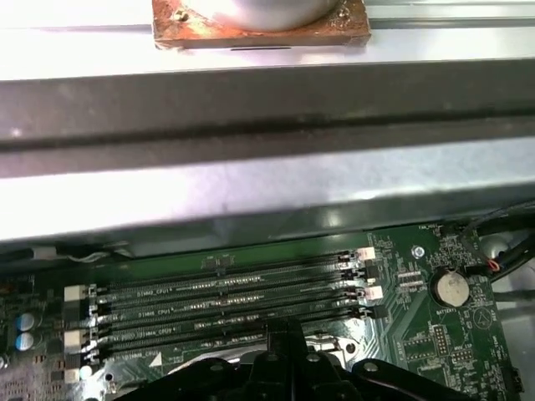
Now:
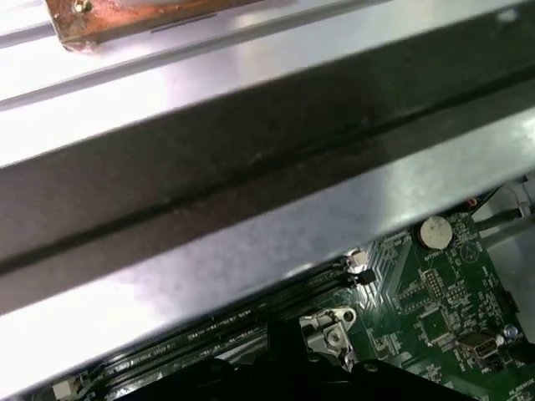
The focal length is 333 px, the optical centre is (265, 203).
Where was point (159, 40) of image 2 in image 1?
[234, 57]
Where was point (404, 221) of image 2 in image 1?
[460, 186]
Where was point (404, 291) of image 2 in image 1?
[410, 339]
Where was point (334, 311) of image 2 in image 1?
[338, 338]
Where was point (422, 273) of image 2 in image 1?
[431, 326]
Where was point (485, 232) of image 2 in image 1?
[502, 304]
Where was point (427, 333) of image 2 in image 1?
hidden
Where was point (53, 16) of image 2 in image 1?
[154, 18]
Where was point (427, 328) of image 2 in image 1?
hidden
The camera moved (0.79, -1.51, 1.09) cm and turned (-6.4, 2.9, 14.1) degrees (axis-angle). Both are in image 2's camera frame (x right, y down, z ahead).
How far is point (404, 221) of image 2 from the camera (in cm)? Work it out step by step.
Same point in image 1: (460, 186)
Lens distortion: small
Without the rotation = (460, 186) rotated by (6.4, -2.9, -14.1) degrees = (427, 105)
Shift in y = 105 - 221 = -116 px
Pixels from centre = 105 - 203 = -98 px
Depth = (focal length × move down - pixels from centre × move ahead) / shift = (333 × (-1.51) - (-98) × 1.09) / (-116) = (-502.83 - (-106.82)) / (-116) = -396.01 / (-116) = 3.4 cm
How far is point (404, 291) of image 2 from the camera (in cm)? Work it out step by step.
Same point in image 1: (410, 339)
Lens distortion: small
Without the rotation = (410, 339) rotated by (6.4, -2.9, -14.1) degrees = (409, 261)
Shift in y = 261 - 291 = -30 px
Pixels from centre = 261 - 203 = 58 px
Depth = (focal length × move down - pixels from centre × move ahead) / shift = (333 × (-1.51) - 58 × 1.09) / (-30) = (-502.83 - 63.22) / (-30) = -566.05 / (-30) = 18.9 cm
